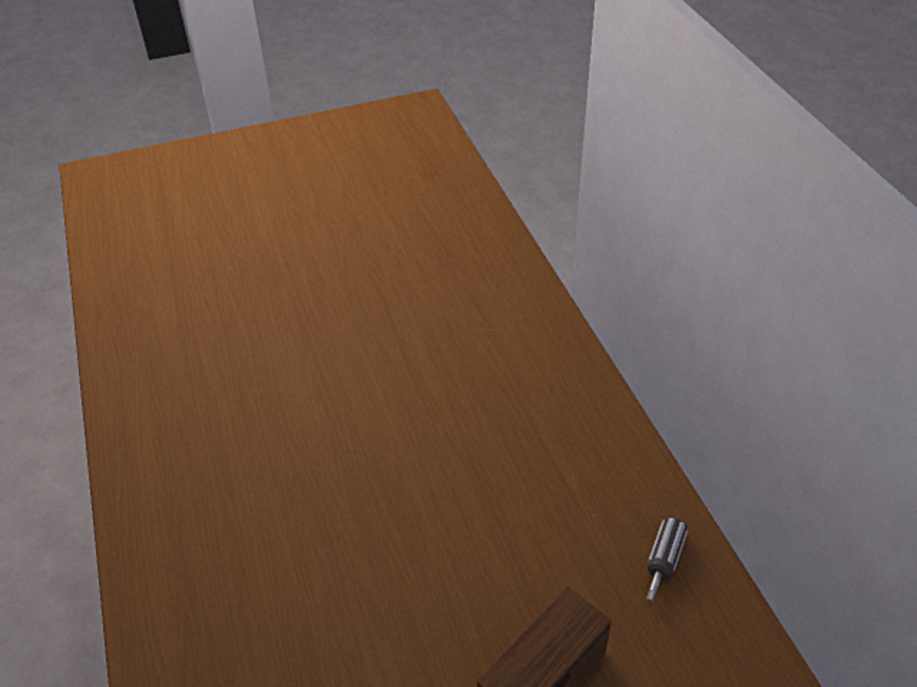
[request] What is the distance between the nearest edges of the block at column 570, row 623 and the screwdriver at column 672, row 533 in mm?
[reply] 64 millimetres
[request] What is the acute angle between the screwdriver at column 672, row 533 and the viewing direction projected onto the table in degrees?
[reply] 25 degrees
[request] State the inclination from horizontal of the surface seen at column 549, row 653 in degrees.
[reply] 0 degrees
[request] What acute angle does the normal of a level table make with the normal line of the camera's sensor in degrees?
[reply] 45 degrees
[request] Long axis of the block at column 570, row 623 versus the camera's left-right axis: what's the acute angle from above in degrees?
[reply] 47 degrees
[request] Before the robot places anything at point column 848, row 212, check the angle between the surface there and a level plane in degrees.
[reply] 90 degrees
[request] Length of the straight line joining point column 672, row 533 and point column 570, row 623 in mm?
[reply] 165 millimetres
